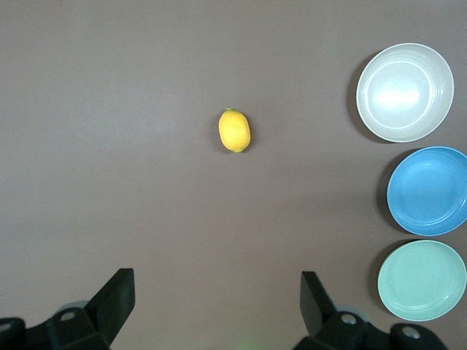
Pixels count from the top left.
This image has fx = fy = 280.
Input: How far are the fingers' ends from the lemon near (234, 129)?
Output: 423 mm
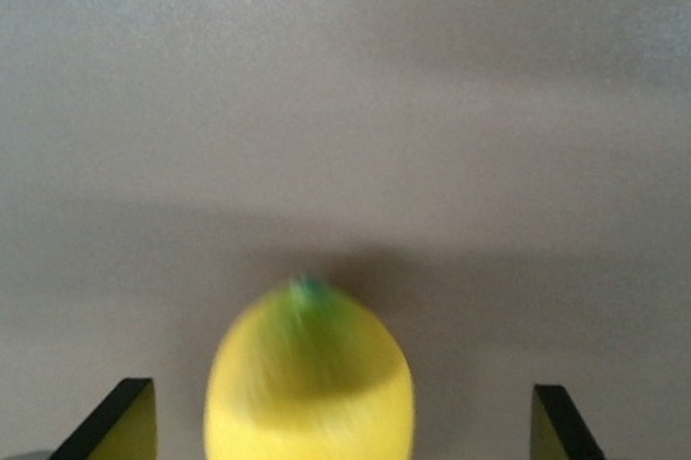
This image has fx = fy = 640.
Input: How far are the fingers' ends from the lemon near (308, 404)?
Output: 11 mm
